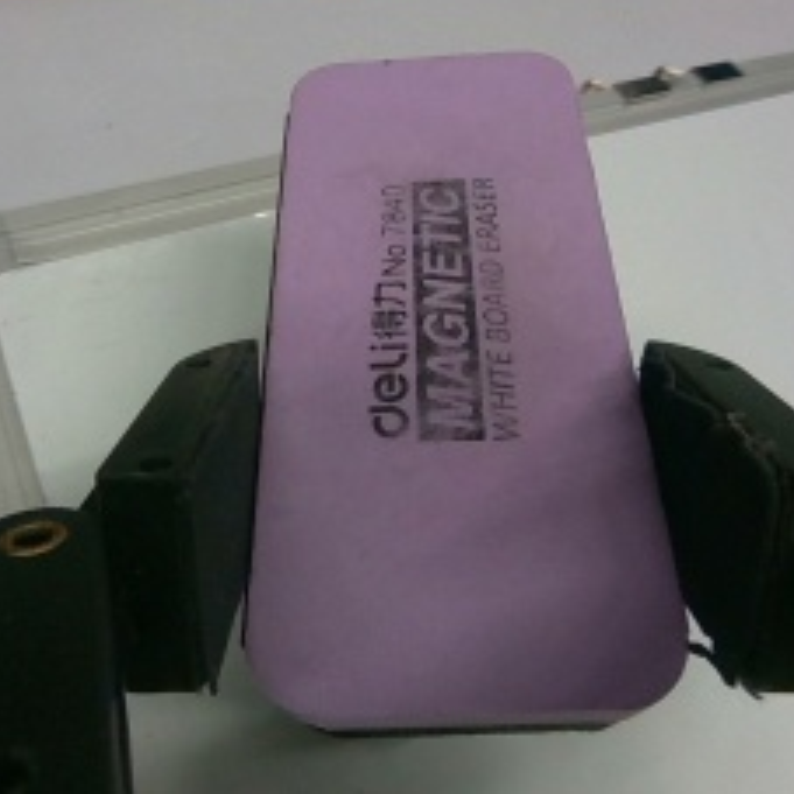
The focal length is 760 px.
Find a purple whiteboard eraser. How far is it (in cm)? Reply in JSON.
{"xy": [466, 596], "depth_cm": 8.6}
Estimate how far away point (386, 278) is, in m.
0.110
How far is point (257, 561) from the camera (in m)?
0.089
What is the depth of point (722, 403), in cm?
8.4
